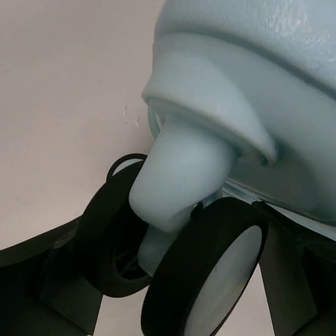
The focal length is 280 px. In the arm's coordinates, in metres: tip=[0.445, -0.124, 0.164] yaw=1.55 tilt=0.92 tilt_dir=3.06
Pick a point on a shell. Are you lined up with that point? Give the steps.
Shell: at (307, 107)
Spot straight below the gripper: (182, 205)
Error right in the picture ≈ 0.029 m
Error up in the picture ≈ 0.031 m
Picture right, in the arm's axes = (cos(yaw), sin(yaw)) = (cos(1.55), sin(1.55)) = (0.021, 1.000)
Picture up, in the arm's axes = (-sin(yaw), cos(yaw)) = (-1.000, 0.021)
Move = error right * picture right + error up * picture up = 0.029 * (0.021, 1.000) + 0.031 * (-1.000, 0.021) = (-0.030, 0.030) m
New position = tip + move = (0.445, -0.124) + (-0.030, 0.030) = (0.415, -0.094) m
Length of the move = sqrt((-0.030)^2 + 0.030^2) = 0.042 m
Lined up (within 0.02 m)? 0.042 >= 0.02, so no
